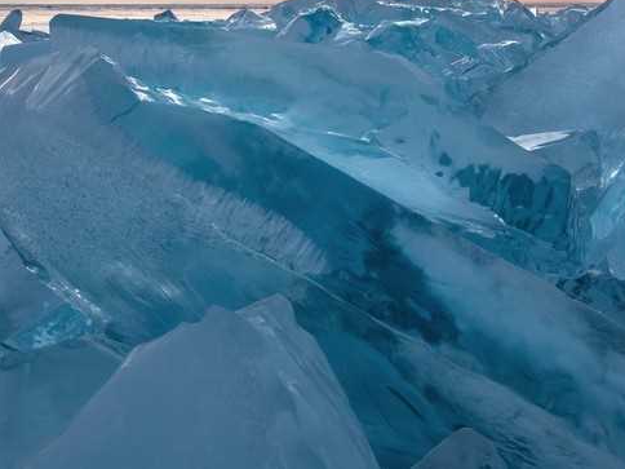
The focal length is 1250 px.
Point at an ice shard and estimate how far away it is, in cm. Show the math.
Location: (345, 115)
Edges: (62, 14), (570, 204)
Apparent span = √((570 − 62)² + (204 − 14)²) = 542 px
True span ≈ 150.0 cm
Distance from the camera = focal length × true span ÷ apparent span = 1250 × 150.0 ÷ 542 = 345.9 cm
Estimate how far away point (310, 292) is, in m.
2.394
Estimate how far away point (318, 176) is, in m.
2.453
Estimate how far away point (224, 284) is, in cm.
246.3
